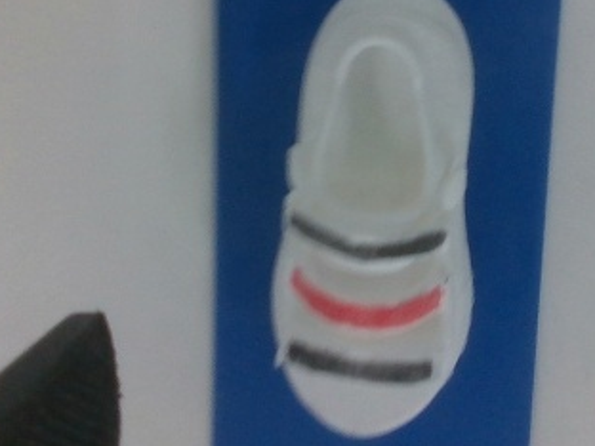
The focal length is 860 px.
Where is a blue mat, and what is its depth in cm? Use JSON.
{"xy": [246, 40], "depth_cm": 24.6}
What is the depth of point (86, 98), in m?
0.26
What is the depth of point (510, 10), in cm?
23.3
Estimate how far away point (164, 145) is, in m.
0.26
